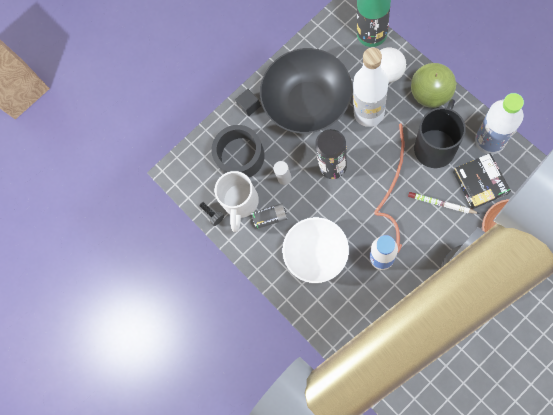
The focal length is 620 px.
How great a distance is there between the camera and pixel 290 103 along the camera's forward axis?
1223 millimetres

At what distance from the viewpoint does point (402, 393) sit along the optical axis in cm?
107.0

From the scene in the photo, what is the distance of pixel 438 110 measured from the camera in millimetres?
1081

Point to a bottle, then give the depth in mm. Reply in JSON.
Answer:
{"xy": [383, 252], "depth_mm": 997}

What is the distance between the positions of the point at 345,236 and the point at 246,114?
32.4 cm

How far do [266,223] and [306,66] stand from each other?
0.33m

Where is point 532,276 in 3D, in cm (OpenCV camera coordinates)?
(20.4, 5.5, 48.8)

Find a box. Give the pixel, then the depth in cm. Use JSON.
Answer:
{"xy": [481, 181], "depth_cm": 111.6}

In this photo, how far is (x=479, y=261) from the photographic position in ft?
1.64

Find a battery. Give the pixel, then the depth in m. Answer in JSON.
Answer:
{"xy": [269, 216], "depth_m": 1.143}

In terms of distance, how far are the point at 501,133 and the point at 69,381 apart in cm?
167.1

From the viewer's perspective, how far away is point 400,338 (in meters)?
0.53

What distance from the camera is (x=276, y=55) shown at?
1257 millimetres

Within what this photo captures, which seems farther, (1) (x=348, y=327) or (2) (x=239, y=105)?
(2) (x=239, y=105)

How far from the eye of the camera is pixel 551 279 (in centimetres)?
108.6

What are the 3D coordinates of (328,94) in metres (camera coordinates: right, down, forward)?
(0.103, -0.225, 1.217)

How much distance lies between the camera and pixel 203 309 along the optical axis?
210.4 cm

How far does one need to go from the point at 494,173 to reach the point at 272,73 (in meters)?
0.46
